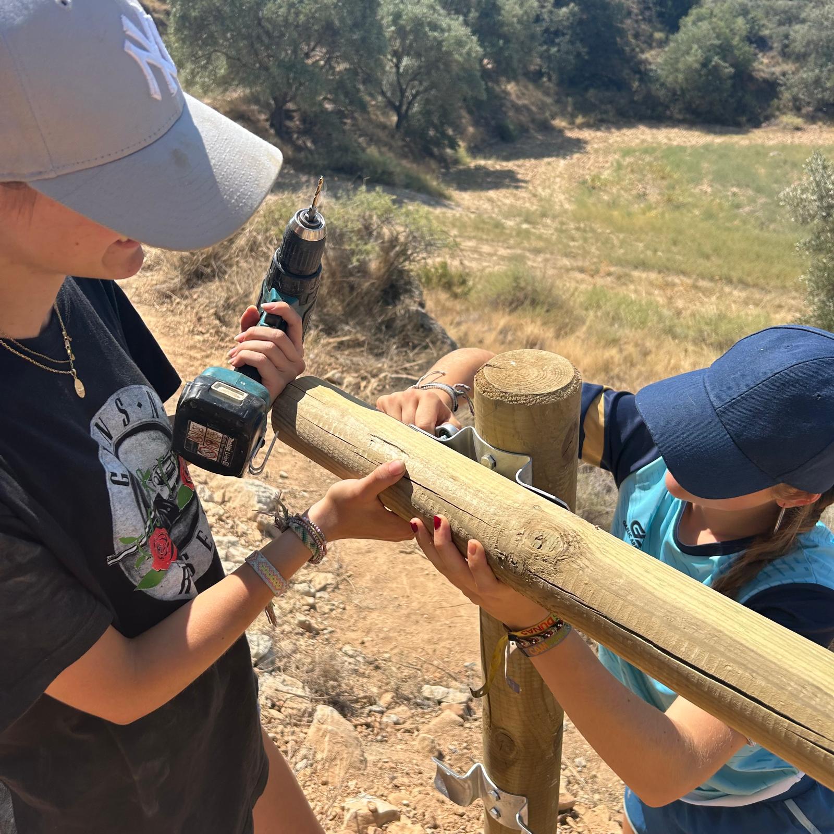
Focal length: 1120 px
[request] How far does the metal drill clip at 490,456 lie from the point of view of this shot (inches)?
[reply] 39.6 in
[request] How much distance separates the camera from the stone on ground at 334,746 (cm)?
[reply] 163.8 cm
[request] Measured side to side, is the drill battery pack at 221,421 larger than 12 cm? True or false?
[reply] false
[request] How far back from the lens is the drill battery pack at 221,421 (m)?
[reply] 0.961 m
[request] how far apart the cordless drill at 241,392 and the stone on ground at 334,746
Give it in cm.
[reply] 83.7 cm
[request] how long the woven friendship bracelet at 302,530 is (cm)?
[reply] 6.7 cm
